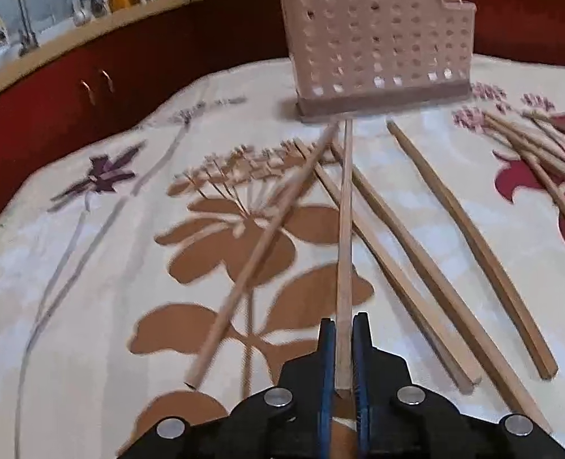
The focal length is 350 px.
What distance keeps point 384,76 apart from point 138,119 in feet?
2.369

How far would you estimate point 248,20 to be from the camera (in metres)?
0.829

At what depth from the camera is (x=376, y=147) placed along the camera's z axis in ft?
0.876

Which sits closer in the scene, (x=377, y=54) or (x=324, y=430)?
(x=324, y=430)

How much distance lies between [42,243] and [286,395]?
0.311 metres

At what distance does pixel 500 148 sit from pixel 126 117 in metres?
0.826

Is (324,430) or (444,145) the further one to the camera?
(444,145)

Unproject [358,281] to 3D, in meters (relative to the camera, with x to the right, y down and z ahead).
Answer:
(0.038, 0.026, 0.171)

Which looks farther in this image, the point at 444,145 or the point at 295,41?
the point at 295,41

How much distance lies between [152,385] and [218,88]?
19.66 inches

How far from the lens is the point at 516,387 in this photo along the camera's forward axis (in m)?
0.106

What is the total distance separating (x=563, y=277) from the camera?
0.138 metres

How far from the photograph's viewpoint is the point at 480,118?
0.925 feet

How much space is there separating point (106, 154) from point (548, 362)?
0.470m

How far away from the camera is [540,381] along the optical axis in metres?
0.105

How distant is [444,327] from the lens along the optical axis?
139 millimetres

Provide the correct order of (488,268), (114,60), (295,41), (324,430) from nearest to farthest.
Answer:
(324,430)
(488,268)
(295,41)
(114,60)

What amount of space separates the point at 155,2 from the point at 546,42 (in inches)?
38.11

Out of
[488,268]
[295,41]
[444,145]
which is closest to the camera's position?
[488,268]

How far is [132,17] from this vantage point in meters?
0.707

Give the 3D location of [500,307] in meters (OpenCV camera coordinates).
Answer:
(0.102, 0.037, 0.138)

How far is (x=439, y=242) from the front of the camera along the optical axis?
178 millimetres

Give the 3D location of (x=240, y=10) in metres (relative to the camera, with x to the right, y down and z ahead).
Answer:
(-0.140, -0.599, 0.818)
